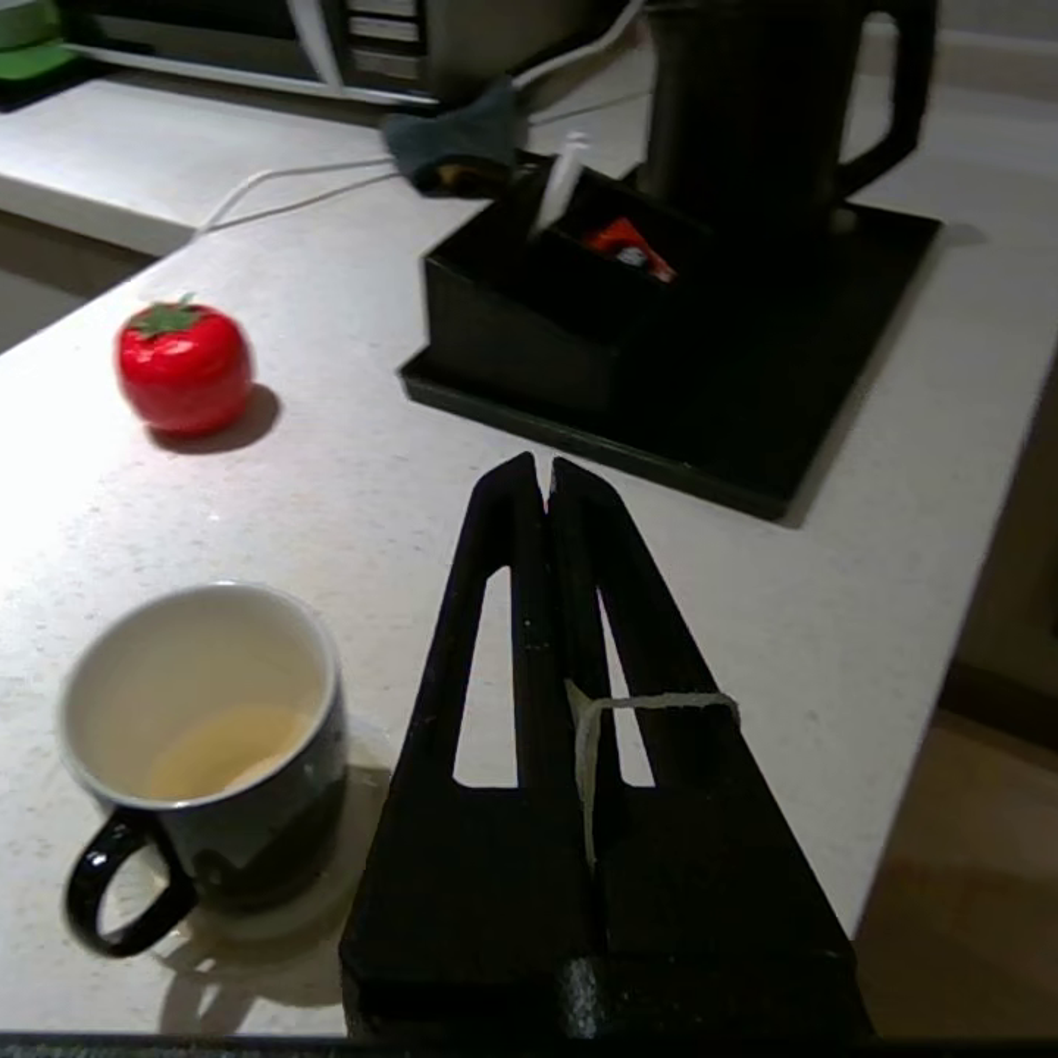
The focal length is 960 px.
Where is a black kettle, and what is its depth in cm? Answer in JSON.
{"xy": [757, 56], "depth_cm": 55.3}
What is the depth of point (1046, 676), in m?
1.264
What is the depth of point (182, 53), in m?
0.926
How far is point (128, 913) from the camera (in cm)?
34.8
